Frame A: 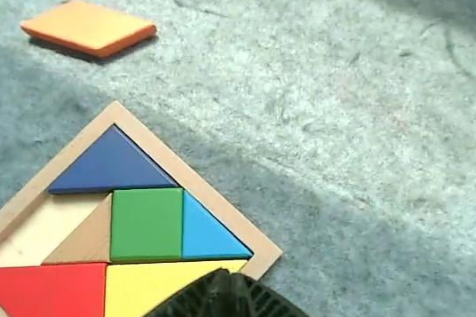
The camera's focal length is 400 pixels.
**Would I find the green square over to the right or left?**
left

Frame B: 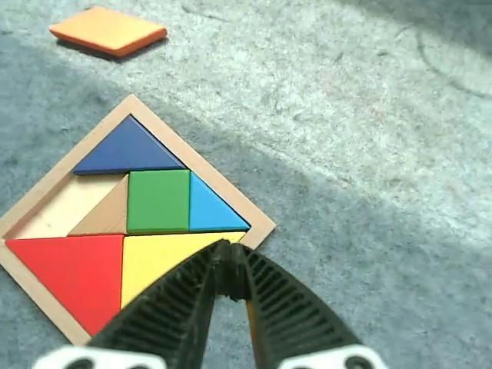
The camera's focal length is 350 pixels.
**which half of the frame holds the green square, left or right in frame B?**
left

